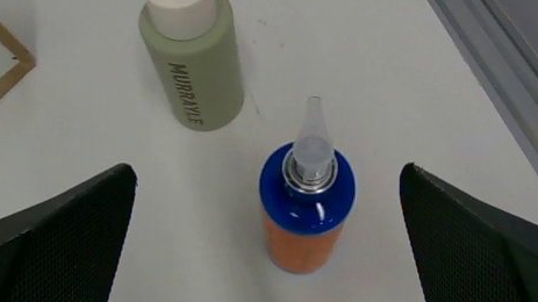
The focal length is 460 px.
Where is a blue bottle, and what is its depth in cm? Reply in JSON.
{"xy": [306, 185], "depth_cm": 22.7}
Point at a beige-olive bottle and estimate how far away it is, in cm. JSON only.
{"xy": [187, 24], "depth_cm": 30.4}
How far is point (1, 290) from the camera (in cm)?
7.6
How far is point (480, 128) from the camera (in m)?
0.41
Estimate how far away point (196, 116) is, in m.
0.39
